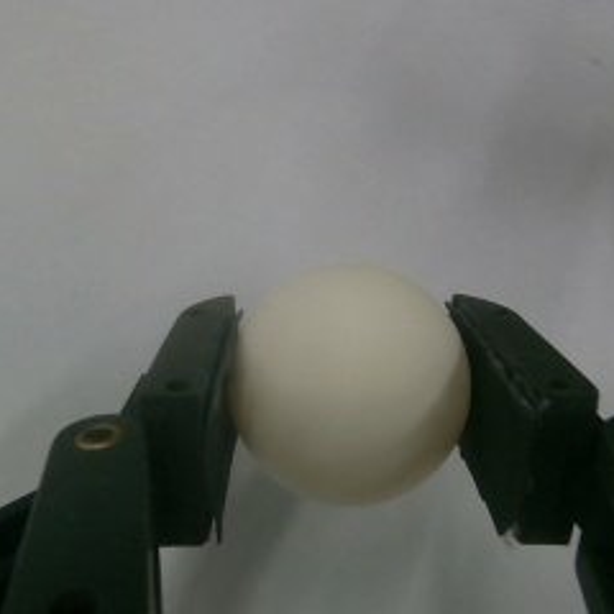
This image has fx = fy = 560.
* **width (the white ball at (351, 367)):** 3.3 centimetres
* **the white ball at (351, 367) depth value:** 6.9 centimetres
